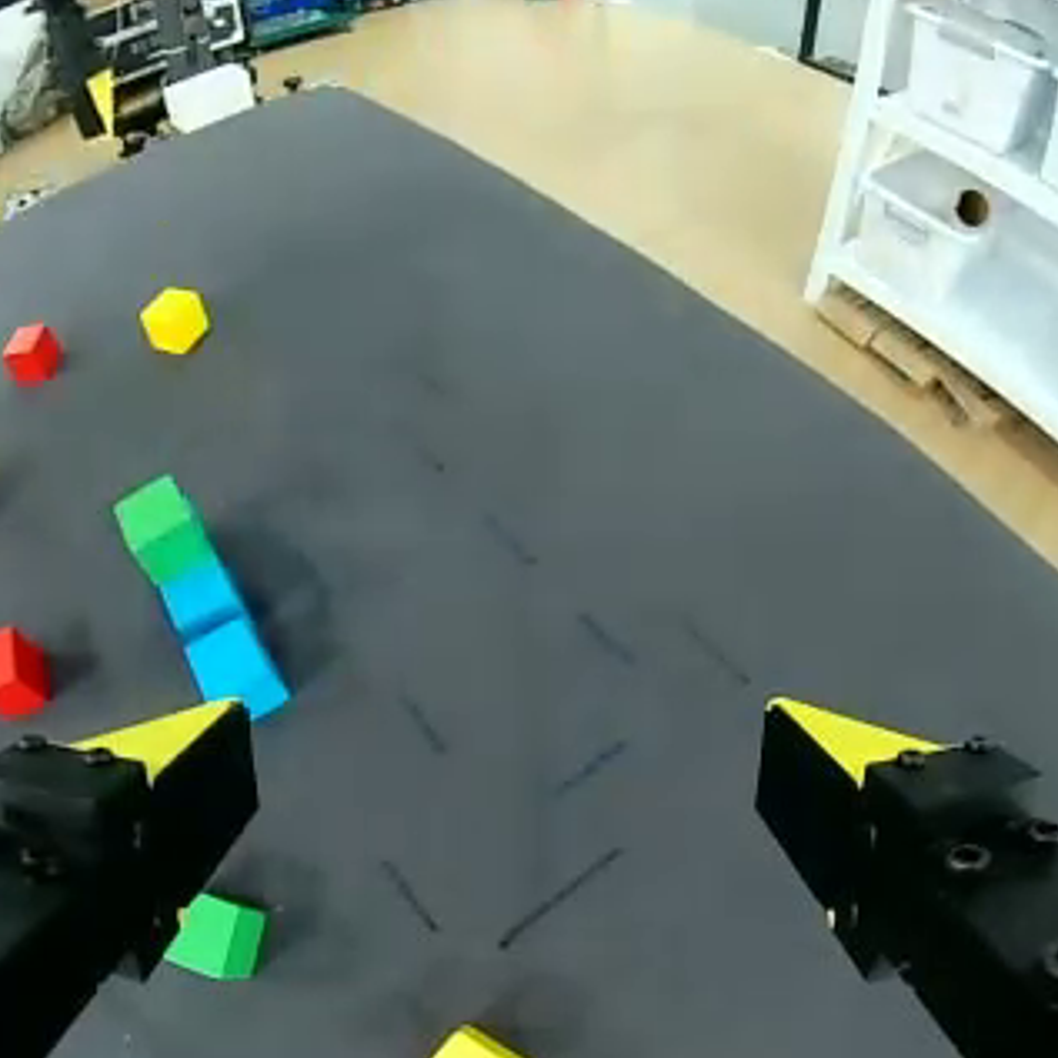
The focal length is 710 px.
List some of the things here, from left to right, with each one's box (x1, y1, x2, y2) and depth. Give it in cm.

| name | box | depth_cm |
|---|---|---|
| red cube | [3, 324, 63, 384] | 39.4 |
| green cube | [113, 474, 214, 587] | 26.4 |
| yellow cube | [140, 287, 210, 354] | 41.2 |
| blue cube | [160, 554, 247, 644] | 27.6 |
| green cube | [164, 894, 267, 981] | 18.5 |
| blue cube | [187, 617, 290, 721] | 25.8 |
| white plastic bin | [858, 154, 991, 307] | 126.9 |
| white plastic bin | [904, 7, 1048, 154] | 95.8 |

